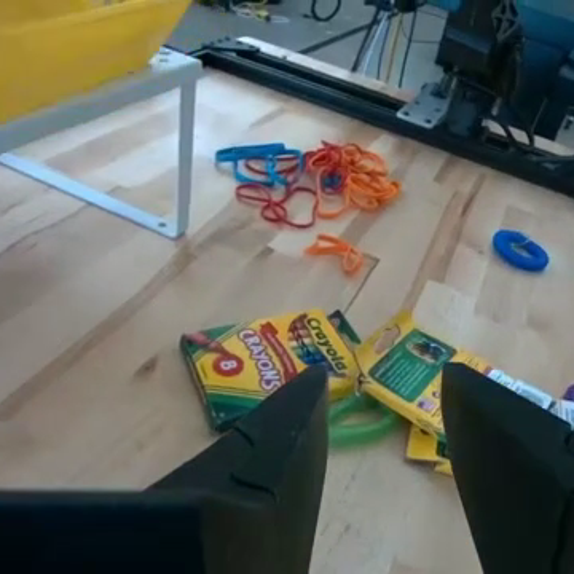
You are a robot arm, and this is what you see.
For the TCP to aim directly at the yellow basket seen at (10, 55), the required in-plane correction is 14.9 cm to the left and 7.5 cm up.
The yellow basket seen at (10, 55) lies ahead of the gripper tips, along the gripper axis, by 13.6 cm.
